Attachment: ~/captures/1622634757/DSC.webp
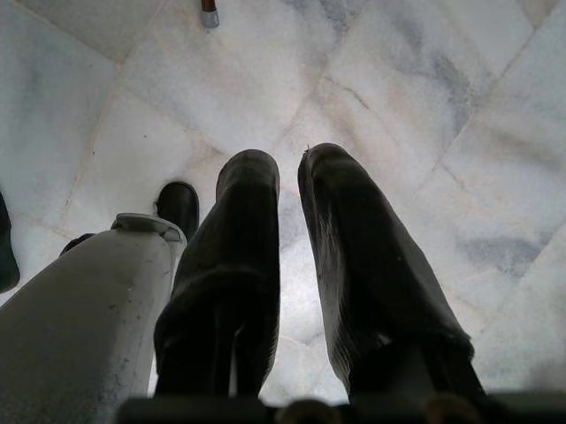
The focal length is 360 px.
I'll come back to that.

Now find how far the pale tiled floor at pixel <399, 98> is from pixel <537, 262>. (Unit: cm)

Around 48.6 cm

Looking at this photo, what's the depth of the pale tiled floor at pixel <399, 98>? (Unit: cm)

Around 68.3 cm

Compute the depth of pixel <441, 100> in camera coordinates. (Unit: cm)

Around 69.7 cm

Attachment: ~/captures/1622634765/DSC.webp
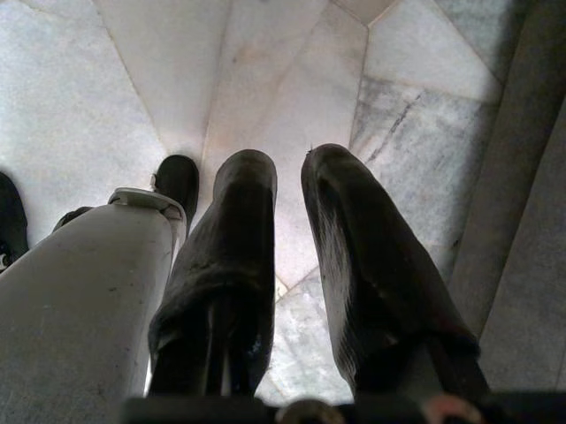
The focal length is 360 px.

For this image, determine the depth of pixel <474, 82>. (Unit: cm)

Around 68.0 cm

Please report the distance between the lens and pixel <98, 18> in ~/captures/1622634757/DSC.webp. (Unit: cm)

Around 59.5 cm

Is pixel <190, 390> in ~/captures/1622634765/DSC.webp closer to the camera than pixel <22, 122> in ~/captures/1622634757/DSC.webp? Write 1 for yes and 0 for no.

1

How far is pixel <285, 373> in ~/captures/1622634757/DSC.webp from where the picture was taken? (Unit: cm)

Around 72.9 cm

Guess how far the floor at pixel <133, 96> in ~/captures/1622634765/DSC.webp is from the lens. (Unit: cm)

Around 60.4 cm

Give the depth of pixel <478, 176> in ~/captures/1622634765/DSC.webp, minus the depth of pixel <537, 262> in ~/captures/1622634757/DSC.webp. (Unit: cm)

-10.7 cm

